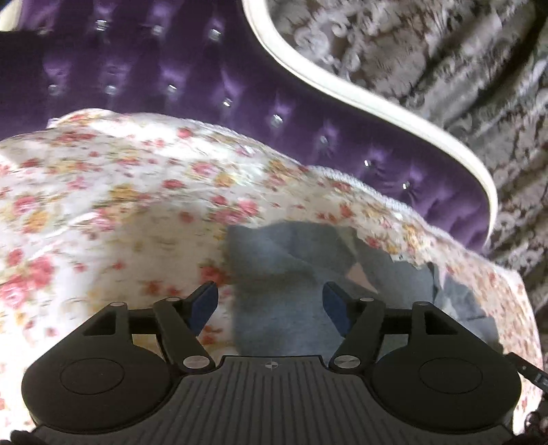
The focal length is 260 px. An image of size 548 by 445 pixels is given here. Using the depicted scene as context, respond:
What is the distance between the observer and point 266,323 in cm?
16.7

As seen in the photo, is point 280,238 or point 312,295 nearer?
point 312,295

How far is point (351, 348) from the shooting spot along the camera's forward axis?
0.068 m

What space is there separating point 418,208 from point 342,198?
0.235m

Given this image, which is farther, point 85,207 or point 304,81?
point 304,81

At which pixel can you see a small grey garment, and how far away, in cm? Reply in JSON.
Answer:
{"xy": [295, 294], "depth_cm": 19.3}

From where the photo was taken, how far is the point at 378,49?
36.5cm

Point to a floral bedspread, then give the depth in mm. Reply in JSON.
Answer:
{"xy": [103, 212], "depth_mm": 184}

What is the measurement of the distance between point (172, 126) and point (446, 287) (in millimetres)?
455

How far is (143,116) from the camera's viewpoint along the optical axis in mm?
301

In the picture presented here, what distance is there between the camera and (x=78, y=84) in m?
0.267

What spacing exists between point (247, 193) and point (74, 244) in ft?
0.624

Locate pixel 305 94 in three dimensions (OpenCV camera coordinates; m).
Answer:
(0.060, -0.228, 0.391)

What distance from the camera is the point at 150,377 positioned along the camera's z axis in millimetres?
53

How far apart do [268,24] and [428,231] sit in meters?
0.489

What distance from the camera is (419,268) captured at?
12.64 inches

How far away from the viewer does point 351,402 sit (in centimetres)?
4.7

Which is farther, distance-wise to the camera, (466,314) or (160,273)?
(466,314)

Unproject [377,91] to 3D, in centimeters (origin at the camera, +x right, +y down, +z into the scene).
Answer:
(20.3, -26.1, 40.4)
